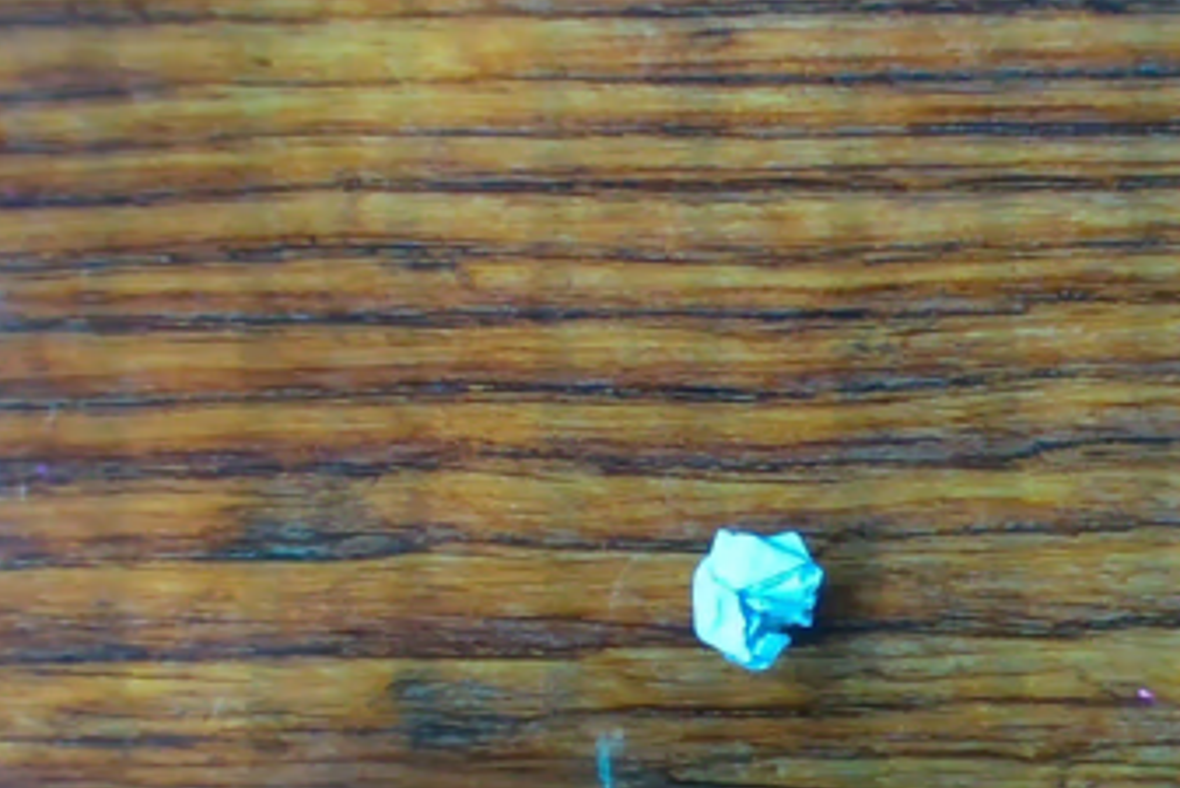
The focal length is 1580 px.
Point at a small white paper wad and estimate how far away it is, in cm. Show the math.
Location: (758, 576)
Endpoints: (726, 652), (785, 533)
Size in the image = √((785 - 726)² + (652 - 533)²) = 133 px
Physical size ≈ 3.4 cm
Distance = focal length · physical size / size in the image = 1580 · 3.4 / 133 = 40.4 cm
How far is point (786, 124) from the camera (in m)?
0.424
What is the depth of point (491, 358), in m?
0.422
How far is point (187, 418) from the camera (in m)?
0.421
